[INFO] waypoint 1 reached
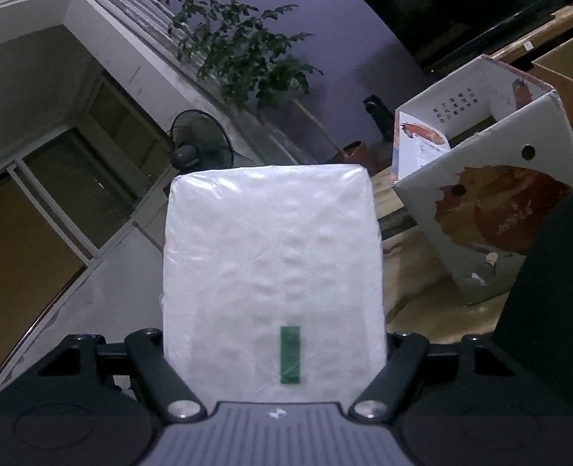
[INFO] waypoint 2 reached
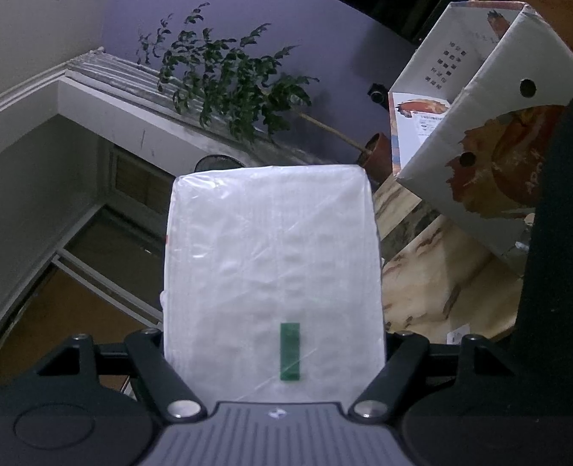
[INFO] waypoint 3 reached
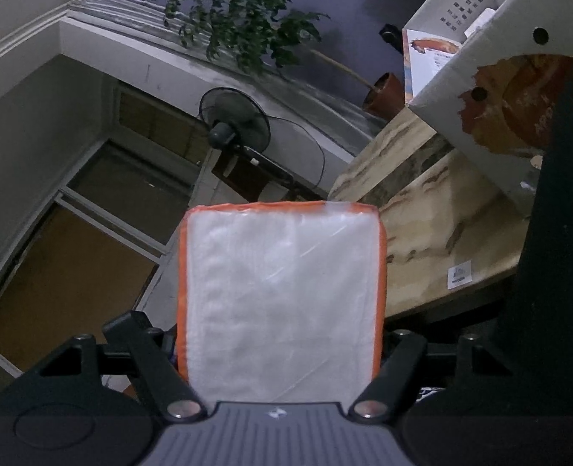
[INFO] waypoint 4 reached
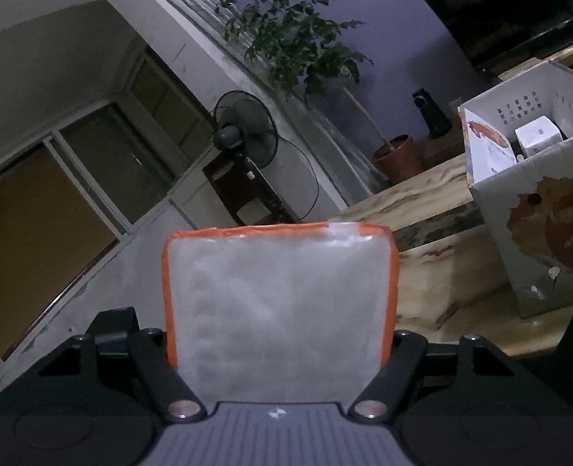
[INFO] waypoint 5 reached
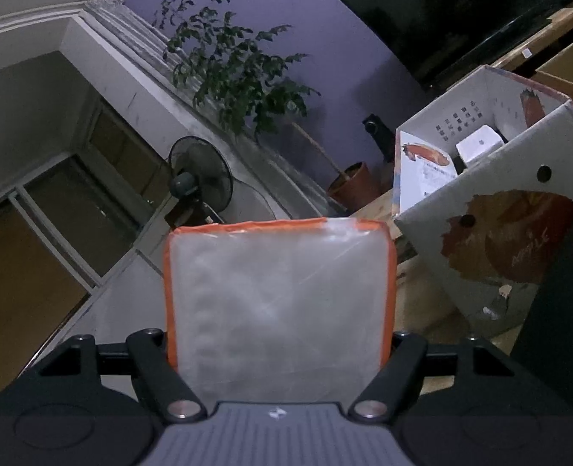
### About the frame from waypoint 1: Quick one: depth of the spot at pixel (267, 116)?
6.1 feet

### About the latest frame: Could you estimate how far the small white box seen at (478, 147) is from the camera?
1.4 feet

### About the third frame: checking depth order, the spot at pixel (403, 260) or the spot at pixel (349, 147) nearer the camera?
The spot at pixel (403, 260)

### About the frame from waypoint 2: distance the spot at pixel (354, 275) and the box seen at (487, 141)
0.7 feet

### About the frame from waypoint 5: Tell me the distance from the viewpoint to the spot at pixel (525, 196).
0.7 feet

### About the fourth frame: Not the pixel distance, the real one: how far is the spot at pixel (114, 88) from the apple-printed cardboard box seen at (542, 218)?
12.2 feet

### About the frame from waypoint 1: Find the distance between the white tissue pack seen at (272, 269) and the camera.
0.3 feet

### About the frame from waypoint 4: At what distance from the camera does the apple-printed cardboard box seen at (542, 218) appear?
0.8 feet

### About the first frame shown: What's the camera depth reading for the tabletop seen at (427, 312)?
1.4 feet

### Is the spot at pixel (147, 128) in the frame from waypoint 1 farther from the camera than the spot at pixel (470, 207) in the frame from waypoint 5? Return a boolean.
True

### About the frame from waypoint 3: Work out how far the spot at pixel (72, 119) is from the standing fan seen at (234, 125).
7.3 feet

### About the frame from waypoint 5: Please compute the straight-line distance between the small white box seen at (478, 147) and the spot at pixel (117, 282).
9.5 feet

